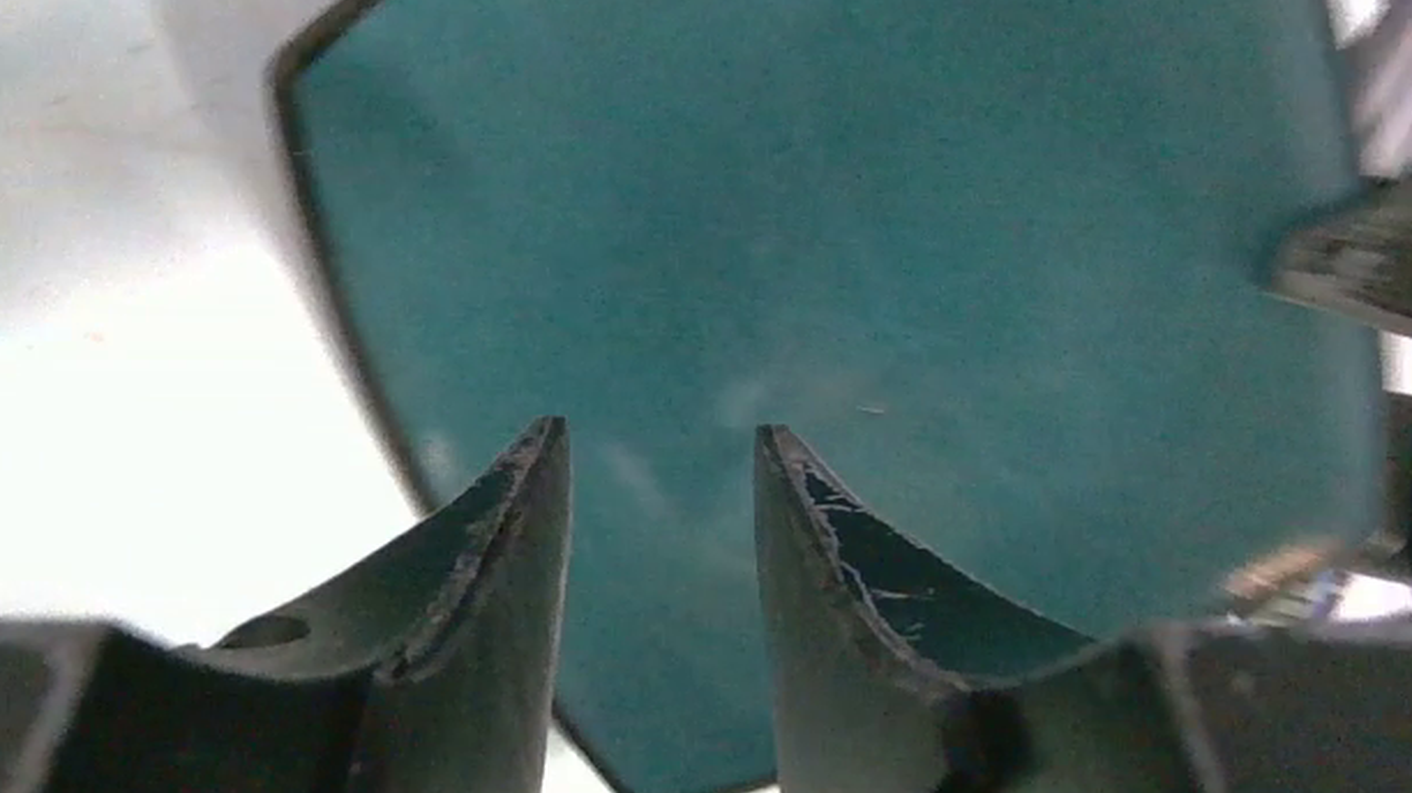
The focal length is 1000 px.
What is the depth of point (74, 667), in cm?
3.4
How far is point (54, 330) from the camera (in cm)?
15.5
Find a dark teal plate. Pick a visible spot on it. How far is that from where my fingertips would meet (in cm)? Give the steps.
Where the fingertips would meet: pixel (652, 443), depth ≈ 14.9 cm
Dark teal plate: pixel (822, 132), depth ≈ 17.9 cm
Ahead = object depth - fingertip depth = 17.9 - 14.9 = 3.0 cm
Right of the fingertips ≈ 3.0 cm
Down from the fingertips ≈ -5.2 cm
Straight-line distance = sqrt(ahead^2 + right^2 + down^2) = sqrt(3.0^2 + 3.0^2 + (-5.2)^2) = 6.7 cm
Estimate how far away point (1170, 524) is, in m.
0.201
